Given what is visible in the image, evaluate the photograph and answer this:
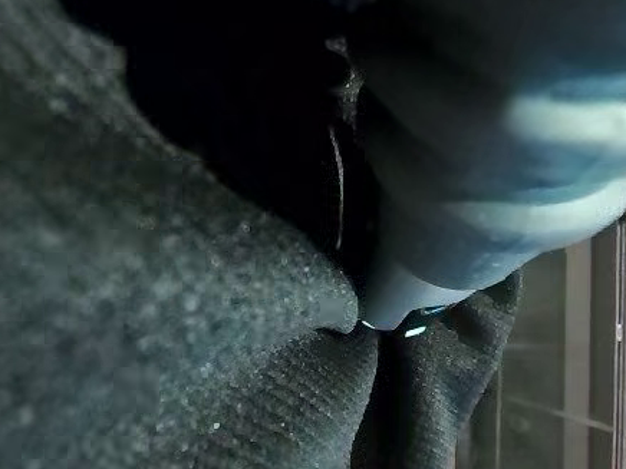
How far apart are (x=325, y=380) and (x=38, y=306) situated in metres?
0.050

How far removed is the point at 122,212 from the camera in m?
0.071

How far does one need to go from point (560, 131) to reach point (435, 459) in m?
0.073

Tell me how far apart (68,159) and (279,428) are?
5.6cm

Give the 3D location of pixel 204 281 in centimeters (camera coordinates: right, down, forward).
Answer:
(-1.8, 0.8, 7.3)

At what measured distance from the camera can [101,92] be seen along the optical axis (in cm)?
7.3

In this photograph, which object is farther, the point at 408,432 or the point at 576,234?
the point at 408,432

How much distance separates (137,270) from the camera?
6.9 cm

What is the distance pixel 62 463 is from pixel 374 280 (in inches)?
2.28

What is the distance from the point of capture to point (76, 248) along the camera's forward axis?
2.59 inches

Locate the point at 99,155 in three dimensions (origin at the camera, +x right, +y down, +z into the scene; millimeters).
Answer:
(-34, -13, 71)

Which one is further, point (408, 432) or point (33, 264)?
point (408, 432)

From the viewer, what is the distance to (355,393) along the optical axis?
9.0cm

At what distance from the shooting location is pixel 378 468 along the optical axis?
9.5cm

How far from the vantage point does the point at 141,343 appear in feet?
0.223

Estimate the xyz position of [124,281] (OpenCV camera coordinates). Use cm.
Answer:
(-3.0, 0.7, 6.8)

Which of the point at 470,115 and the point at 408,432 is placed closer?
the point at 470,115

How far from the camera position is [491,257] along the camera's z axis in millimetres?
72

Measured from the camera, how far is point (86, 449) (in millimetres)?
61

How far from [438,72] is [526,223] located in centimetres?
2.4

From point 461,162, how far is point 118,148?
53mm
